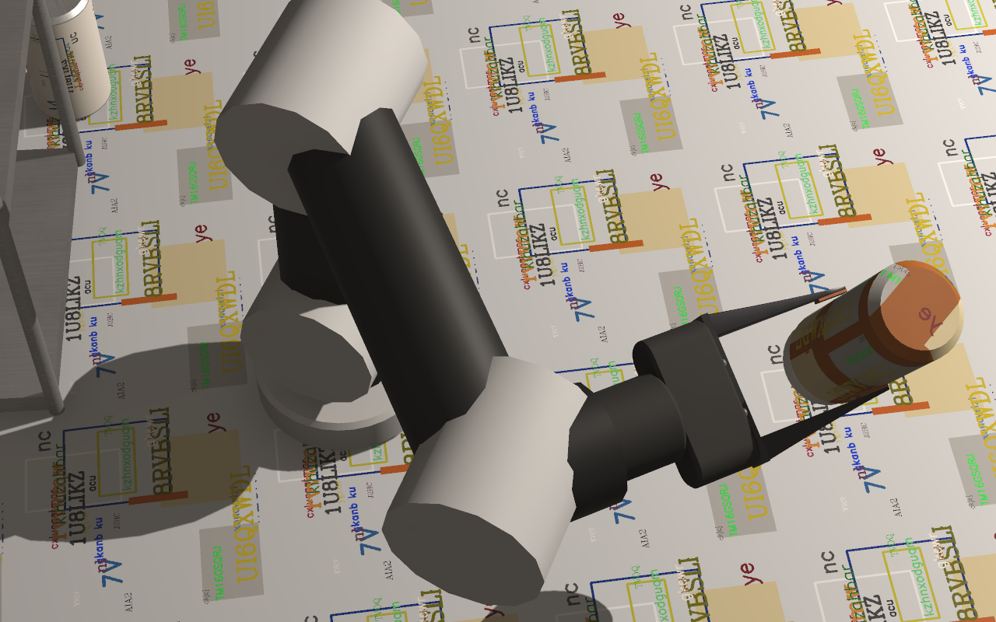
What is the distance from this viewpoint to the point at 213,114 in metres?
1.887

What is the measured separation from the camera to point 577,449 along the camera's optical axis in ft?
4.347

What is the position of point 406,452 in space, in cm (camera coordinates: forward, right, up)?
(167.4, -7.0, -10.8)

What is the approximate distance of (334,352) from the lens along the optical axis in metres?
1.582

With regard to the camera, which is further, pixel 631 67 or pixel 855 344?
pixel 631 67

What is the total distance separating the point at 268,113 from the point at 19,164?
0.508m

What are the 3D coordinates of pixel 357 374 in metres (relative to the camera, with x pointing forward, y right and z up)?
(1.594, -0.102, -0.046)

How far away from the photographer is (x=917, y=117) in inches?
73.70

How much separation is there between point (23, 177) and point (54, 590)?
390mm

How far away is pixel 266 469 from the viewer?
1666mm

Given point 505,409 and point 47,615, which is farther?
point 47,615

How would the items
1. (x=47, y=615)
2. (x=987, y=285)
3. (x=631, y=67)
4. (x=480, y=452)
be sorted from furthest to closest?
(x=631, y=67) > (x=987, y=285) > (x=47, y=615) > (x=480, y=452)

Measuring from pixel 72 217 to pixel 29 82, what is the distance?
0.543 feet

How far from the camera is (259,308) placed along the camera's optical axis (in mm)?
1579

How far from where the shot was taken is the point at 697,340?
54.67 inches

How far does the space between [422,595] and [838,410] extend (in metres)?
0.360

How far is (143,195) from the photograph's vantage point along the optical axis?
1.834 m
